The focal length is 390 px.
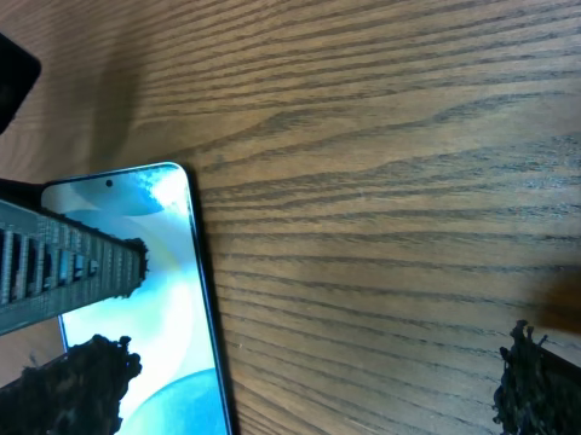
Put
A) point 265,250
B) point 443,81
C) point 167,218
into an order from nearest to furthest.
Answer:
point 443,81
point 265,250
point 167,218

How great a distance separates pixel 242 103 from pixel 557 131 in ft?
0.38

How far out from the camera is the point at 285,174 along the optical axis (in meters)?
0.15

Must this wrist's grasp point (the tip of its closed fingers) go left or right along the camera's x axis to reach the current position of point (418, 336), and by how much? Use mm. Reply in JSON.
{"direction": "right", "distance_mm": 36}

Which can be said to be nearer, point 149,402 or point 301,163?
point 301,163

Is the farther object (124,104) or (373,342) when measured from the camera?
(124,104)

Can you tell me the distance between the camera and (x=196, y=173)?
0.627 feet

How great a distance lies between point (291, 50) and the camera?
5.68 inches

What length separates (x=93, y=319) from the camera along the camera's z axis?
7.92 inches

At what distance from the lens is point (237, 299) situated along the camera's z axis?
0.607 ft

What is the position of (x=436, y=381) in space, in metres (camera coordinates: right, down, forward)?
(0.048, 0.054, 0.126)

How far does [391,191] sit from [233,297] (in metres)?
0.10

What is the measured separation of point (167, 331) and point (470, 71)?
172 millimetres

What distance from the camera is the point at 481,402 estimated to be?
0.12 meters

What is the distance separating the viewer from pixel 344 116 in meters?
0.13

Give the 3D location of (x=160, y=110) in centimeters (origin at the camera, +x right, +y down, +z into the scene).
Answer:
(-6.6, -5.4, 20.3)

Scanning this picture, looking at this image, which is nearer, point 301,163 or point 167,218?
point 301,163

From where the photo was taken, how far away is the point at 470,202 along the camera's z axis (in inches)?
4.35

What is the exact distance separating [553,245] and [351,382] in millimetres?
88

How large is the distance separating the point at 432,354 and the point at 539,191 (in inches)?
2.41

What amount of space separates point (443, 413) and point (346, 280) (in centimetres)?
5.4

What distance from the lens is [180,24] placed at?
18.3 centimetres

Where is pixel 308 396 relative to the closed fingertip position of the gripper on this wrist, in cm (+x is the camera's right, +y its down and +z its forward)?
(0.1, 4.1, 7.0)

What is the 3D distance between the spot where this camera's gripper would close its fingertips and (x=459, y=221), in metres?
0.06

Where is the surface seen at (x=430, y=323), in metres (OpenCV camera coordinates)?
(0.045, 0.034, 0.124)

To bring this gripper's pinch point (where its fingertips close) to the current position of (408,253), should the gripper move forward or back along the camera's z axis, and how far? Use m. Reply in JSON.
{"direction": "forward", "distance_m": 0.031}

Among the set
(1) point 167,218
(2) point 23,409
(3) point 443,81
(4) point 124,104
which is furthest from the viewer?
(4) point 124,104
